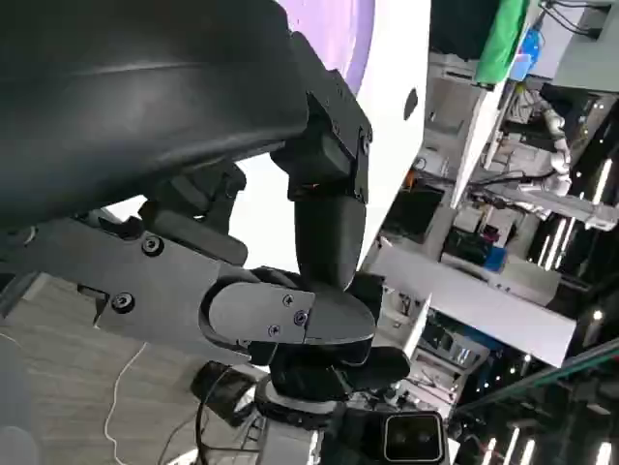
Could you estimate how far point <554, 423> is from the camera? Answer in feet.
13.6
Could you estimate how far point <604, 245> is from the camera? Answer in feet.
13.4
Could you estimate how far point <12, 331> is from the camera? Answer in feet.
3.3
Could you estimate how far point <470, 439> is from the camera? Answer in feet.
15.4
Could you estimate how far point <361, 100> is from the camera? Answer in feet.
1.7
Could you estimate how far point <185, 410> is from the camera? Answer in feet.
6.3
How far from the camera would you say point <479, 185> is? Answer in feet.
9.0
